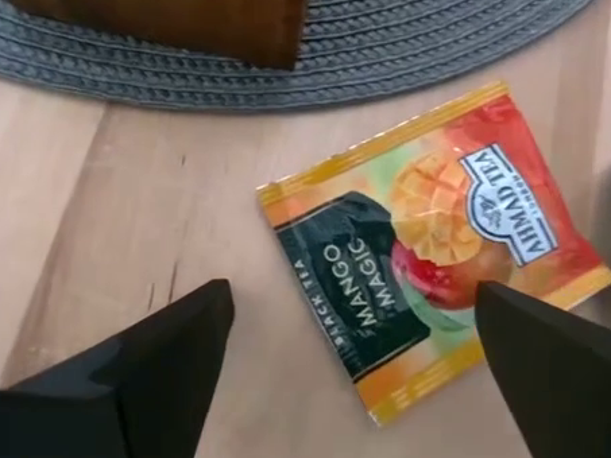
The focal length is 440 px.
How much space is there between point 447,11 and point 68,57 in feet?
0.305

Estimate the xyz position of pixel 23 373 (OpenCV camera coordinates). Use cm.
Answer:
(-5.9, 3.1, 9.2)

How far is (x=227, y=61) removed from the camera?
0.346 feet

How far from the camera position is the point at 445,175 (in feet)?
0.342

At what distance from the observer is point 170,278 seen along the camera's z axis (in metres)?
0.097

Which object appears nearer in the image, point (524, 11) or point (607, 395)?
point (607, 395)

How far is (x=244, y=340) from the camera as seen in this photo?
0.097 meters

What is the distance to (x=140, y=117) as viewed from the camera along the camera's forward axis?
10.2cm

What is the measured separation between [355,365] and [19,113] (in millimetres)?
95

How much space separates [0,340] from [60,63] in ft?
0.207

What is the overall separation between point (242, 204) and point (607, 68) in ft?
0.334

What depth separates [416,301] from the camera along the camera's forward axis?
0.101 m

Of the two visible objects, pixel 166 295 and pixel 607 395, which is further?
pixel 166 295

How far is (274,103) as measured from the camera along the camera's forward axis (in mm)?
104

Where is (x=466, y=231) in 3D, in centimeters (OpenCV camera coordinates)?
(3.8, 0.0, 10.3)

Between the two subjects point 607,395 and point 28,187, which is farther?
point 28,187

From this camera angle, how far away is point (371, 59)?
0.107m

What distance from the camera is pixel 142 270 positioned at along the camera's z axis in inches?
3.82

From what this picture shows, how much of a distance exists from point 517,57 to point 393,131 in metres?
0.040

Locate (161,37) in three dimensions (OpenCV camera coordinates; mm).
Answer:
(-34, -45, 102)

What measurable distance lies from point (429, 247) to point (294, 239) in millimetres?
32
